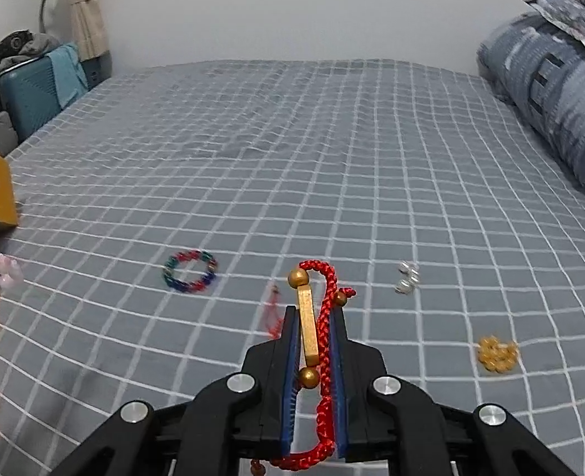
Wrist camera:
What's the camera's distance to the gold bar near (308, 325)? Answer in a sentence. It's 11.1 cm away.
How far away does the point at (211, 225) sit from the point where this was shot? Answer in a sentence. It's roughly 44.2 cm from the lens.
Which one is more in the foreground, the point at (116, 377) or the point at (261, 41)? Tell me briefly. Going with the point at (116, 377).
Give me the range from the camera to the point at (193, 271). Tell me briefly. Roughly 36.9 cm.
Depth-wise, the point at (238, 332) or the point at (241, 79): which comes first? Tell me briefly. The point at (238, 332).
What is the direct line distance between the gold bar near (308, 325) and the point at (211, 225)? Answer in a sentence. They're about 35.2 cm apart.
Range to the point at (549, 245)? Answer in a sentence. The depth is 36.9 cm.
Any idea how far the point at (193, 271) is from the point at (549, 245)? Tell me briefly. approx 45.7 cm
